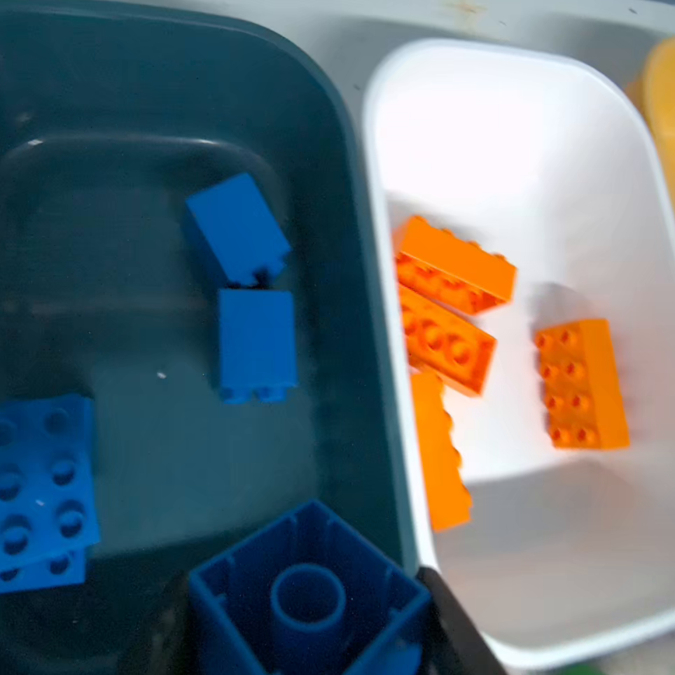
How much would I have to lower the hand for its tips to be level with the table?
The drop is 0.129 m.
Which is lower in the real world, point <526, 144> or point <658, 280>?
It's point <526, 144>.
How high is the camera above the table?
It's 0.228 m up.
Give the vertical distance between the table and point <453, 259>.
Its height is 0.036 m.
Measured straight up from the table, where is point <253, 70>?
Its height is 0.053 m.
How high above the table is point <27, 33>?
It's 0.058 m up.
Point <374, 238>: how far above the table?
It's 0.068 m up.
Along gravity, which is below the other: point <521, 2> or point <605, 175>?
Point <521, 2> is lower.
